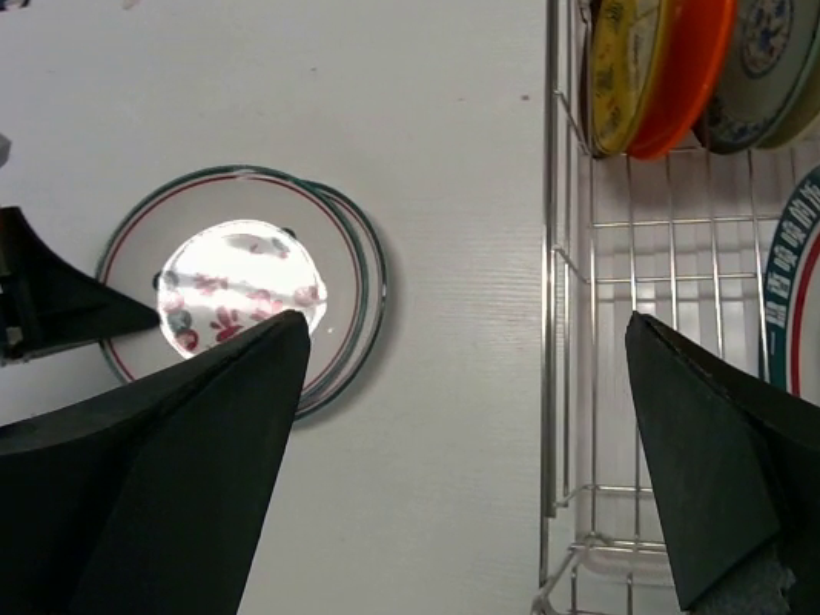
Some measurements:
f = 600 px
> If someone looks at this photo as it is, which side, left or right, should they search for the yellow patterned round plate near (633, 2)?
right
> To shove the rack near (667, 237) toward the middle of the image, which side of it do you press on, right or left?
right
> If this photo were flipped left to right, which half would the part of the rack near (667, 237) appear in, left or right?
left
> In photo terms, if a rope tied to the yellow patterned round plate near (633, 2) is pulled leftwards, does the yellow patterned round plate near (633, 2) move toward the centre or away from the centre?
toward the centre
